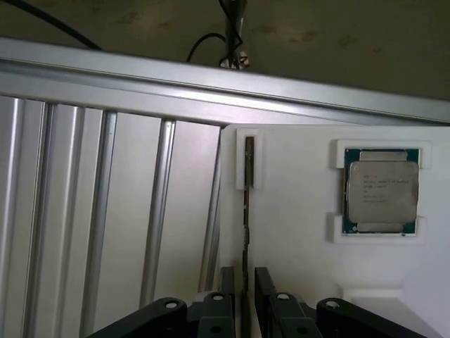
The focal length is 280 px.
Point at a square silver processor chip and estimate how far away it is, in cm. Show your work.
Pixel: (383, 186)
Endpoints: (347, 191), (418, 191)
Apparent size = 418 - 347 = 71 px
Real size: about 4.1 cm
Depth = focal length * real size / apparent size = 280 * 4.1 / 71 = 16.2 cm
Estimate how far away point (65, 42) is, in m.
1.01
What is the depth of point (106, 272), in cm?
18.7
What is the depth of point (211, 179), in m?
0.18
